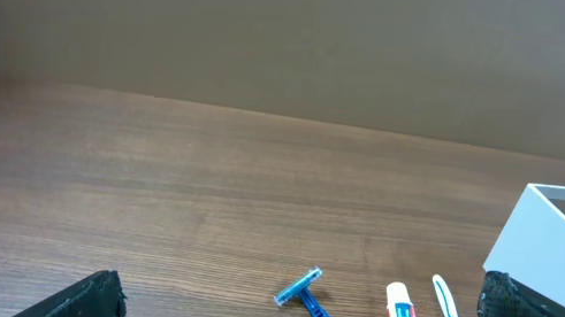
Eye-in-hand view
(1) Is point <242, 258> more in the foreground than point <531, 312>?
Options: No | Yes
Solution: No
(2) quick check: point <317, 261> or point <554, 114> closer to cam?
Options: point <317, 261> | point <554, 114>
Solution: point <317, 261>
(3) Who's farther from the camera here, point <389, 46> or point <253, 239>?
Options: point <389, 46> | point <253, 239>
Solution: point <389, 46>
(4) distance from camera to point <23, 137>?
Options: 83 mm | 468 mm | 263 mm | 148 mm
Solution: 468 mm
